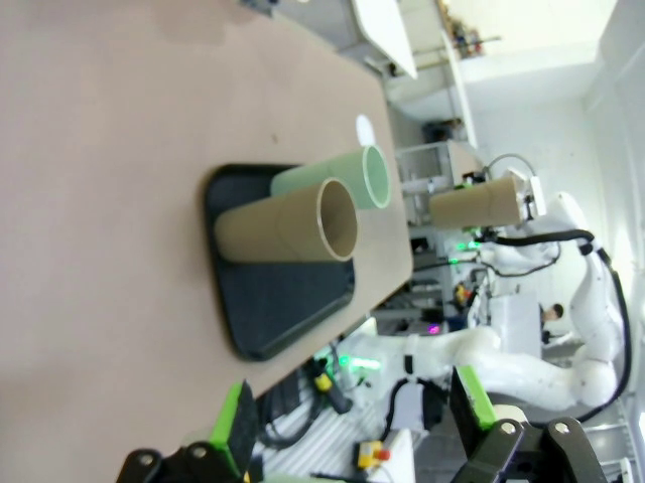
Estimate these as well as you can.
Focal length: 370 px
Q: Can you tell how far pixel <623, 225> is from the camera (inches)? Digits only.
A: 129
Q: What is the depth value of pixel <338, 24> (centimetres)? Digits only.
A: 174
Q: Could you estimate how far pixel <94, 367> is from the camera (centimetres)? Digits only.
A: 28
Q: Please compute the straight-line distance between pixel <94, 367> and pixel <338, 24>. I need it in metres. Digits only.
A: 1.99
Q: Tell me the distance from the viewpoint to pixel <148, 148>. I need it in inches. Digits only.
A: 14
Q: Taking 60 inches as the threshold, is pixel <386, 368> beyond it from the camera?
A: No.
